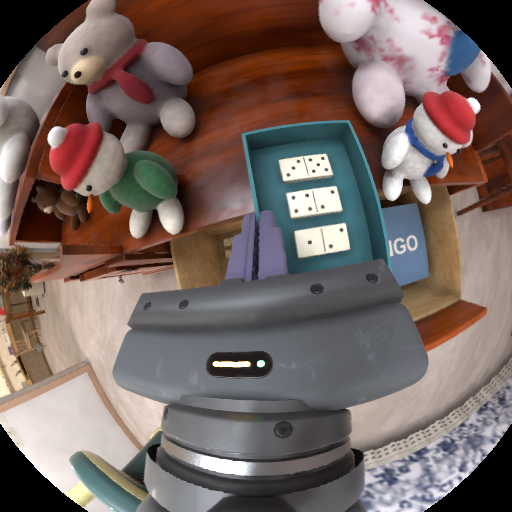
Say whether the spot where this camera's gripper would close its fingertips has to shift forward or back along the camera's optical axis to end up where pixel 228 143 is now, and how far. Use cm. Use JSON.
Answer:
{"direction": "forward", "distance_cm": 6.6}

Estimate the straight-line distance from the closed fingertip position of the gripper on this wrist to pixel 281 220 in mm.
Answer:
24

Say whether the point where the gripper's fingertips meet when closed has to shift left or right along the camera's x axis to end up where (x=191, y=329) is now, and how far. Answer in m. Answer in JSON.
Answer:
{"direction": "left", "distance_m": 0.027}

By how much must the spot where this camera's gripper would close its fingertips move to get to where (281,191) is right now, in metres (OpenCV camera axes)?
(0.020, -0.032, 0.013)

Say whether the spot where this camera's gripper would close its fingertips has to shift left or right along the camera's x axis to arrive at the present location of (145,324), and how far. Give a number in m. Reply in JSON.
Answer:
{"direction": "left", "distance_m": 0.049}

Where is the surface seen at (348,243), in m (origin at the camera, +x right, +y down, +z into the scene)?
(0.080, -0.011, 0.146)

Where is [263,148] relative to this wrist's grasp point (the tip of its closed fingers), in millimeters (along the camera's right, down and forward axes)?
(4, -82, 16)

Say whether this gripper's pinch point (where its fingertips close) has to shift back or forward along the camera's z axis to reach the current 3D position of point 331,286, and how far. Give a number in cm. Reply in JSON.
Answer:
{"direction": "back", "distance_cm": 9.2}

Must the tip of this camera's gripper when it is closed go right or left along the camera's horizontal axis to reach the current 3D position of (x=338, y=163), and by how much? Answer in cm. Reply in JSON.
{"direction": "right", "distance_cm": 7.8}

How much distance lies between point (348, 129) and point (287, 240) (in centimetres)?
12.4

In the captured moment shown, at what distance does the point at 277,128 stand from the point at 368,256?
0.143m

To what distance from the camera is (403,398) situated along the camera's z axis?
1.741ft

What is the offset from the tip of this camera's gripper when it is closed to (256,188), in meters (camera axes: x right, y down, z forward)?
(-0.003, -0.030, 0.001)

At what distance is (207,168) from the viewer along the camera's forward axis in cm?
22.3

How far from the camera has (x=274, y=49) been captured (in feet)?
0.640

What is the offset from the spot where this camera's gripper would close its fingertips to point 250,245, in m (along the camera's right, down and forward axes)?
(-0.007, 0.021, -0.040)

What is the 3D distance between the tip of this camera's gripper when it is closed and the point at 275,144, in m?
0.086

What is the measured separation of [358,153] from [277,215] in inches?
3.79

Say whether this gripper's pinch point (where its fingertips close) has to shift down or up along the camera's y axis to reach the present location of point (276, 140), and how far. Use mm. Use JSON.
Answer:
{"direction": "up", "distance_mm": 84}

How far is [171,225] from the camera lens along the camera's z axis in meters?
0.206
